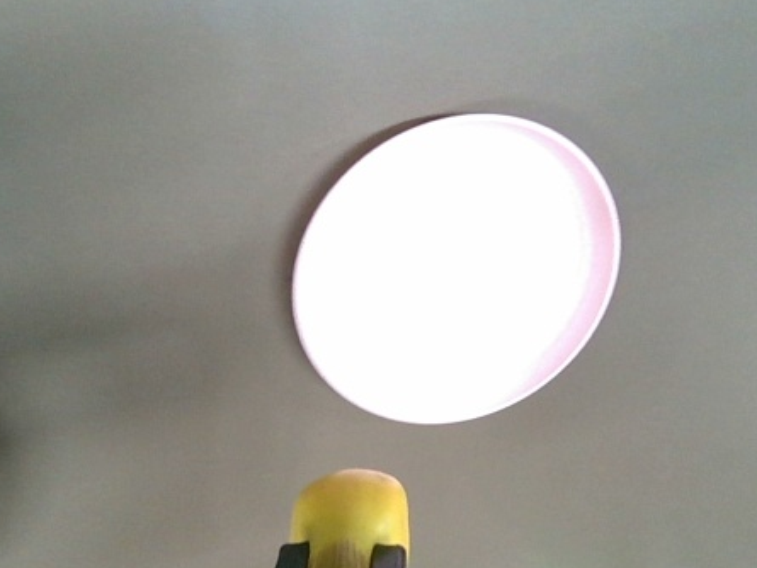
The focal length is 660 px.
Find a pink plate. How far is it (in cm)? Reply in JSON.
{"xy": [456, 267], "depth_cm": 39.8}
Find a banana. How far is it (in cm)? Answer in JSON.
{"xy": [342, 565], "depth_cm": 14.0}
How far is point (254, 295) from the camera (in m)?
0.39
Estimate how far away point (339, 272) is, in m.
0.38
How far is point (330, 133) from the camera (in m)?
0.35
